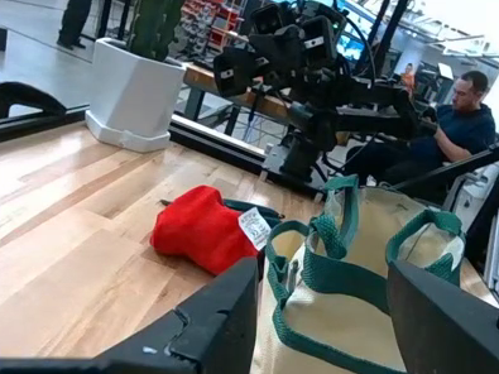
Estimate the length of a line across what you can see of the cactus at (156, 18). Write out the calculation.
Physical span ≈ 5.9 cm
Endpoints: (135, 13), (177, 23)
Apparent span = √((177 - 135)² + (23 - 13)²) = 43 px
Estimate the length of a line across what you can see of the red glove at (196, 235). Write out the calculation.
Physical span ≈ 8.4 cm
Endpoints: (163, 253), (239, 214)
Apparent span = √((239 - 163)² + (253 - 214)²) = 85 px
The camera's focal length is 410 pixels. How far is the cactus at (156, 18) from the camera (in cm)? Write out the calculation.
Depth = focal length · physical span / apparent span = 410 · 5.9 / 43 = 56.3 cm
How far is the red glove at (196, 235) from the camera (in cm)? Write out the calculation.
Depth = focal length · physical span / apparent span = 410 · 8.4 / 85 = 40.5 cm
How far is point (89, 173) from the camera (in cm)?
51.9
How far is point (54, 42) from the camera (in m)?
4.331
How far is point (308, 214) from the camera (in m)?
0.679
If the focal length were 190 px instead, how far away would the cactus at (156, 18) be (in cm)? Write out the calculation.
Depth = focal length · physical span / apparent span = 190 · 5.9 / 43 = 26.1 cm
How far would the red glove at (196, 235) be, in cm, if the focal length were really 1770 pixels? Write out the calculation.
Depth = focal length · physical span / apparent span = 1770 · 8.4 / 85 = 174.9 cm
